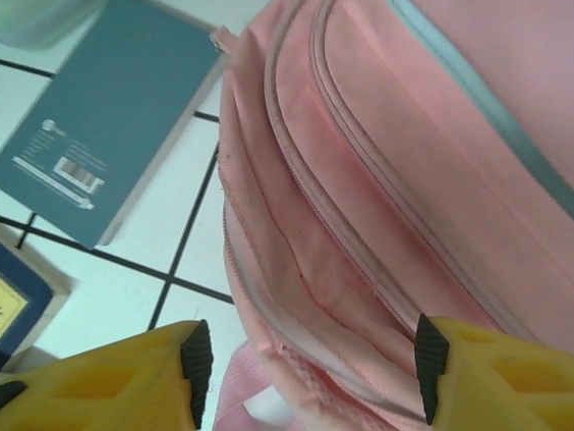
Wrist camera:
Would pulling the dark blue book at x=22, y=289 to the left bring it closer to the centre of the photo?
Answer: no
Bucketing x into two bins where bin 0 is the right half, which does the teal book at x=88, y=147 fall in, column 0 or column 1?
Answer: column 1
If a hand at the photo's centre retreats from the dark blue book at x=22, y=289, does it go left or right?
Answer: right
